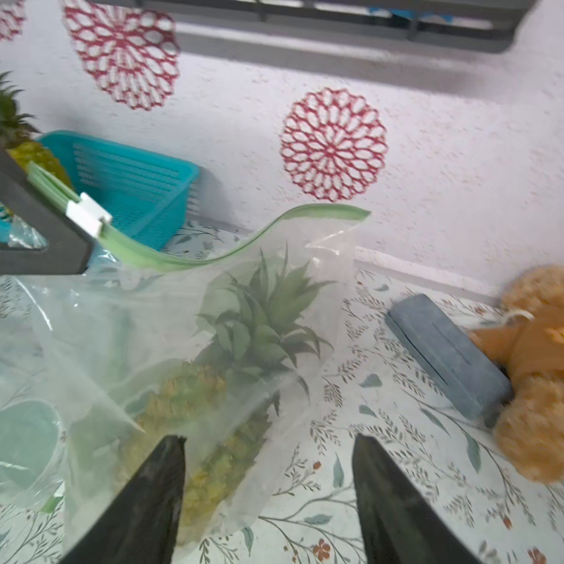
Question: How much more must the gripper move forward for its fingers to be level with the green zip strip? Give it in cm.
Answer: About 7.3 cm

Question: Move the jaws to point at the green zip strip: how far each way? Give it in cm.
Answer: 6.6 cm to the left; 3.2 cm up

